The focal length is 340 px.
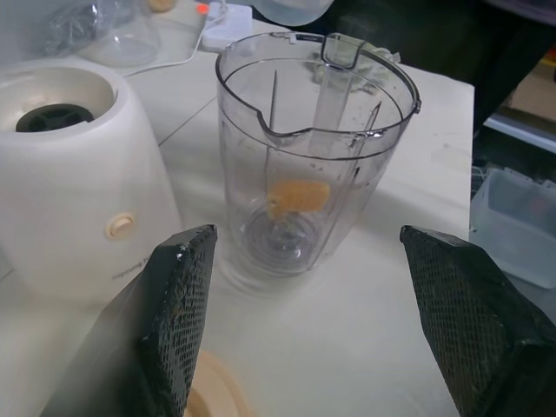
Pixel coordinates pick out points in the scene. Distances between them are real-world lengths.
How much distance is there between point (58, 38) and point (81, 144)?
45.2 cm

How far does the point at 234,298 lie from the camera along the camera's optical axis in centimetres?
29.3

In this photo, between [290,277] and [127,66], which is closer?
[290,277]

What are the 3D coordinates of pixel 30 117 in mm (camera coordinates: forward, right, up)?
(230, -165, 61)

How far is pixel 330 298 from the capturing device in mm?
303

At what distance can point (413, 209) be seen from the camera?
1.294ft

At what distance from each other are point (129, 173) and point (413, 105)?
19.1cm

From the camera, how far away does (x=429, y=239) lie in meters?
0.086

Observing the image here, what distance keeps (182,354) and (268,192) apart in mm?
156

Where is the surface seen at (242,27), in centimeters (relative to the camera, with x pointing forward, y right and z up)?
(63.4, -5.9, 33.8)

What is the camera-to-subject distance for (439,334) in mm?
80

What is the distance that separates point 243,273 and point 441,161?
33.2 centimetres

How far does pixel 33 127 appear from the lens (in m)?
0.226

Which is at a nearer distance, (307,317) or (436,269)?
(436,269)

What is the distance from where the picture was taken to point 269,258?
0.292 metres

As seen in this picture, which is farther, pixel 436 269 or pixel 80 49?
pixel 80 49

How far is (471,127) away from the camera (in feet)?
1.793

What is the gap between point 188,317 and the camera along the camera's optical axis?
0.072 metres

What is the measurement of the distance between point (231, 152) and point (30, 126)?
0.454 ft

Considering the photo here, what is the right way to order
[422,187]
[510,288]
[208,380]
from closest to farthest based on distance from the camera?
[510,288], [208,380], [422,187]

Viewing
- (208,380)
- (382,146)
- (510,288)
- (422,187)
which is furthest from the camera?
(422,187)

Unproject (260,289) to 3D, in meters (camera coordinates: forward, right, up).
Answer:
(0.301, -0.012, -0.072)

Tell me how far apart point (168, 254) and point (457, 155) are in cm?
51.1
